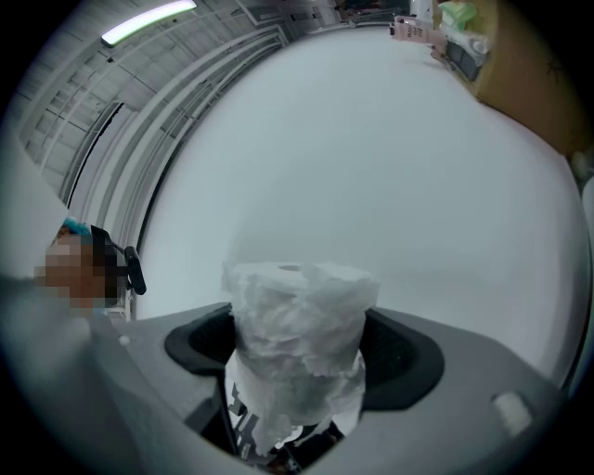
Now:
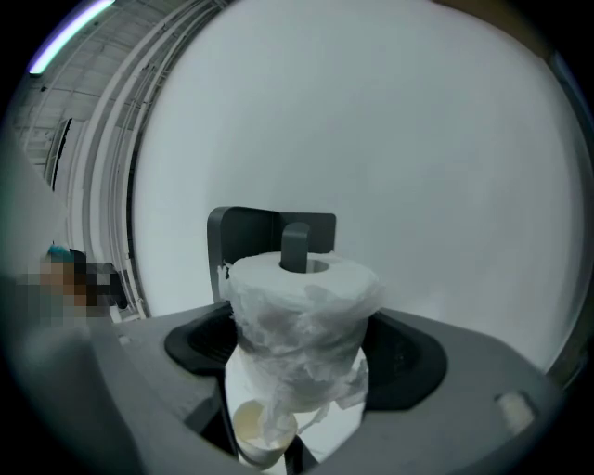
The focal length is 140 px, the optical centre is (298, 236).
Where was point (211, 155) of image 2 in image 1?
[239, 239]
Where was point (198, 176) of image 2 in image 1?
[223, 250]
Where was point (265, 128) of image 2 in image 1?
[293, 250]
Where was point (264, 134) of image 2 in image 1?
[290, 256]
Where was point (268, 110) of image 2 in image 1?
[300, 230]
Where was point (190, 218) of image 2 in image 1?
[208, 282]
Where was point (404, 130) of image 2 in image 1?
[406, 301]
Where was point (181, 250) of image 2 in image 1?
[191, 300]
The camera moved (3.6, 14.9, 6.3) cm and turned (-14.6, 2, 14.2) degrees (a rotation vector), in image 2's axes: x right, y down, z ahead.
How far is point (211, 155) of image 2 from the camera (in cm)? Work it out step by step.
Match in image 1: (239, 239)
Lens distortion: too large to triangulate
Estimated depth ≈ 26.6 cm
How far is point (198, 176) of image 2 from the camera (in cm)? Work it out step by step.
Match in image 1: (223, 250)
Lens distortion: too large to triangulate
Estimated depth ≈ 29.0 cm
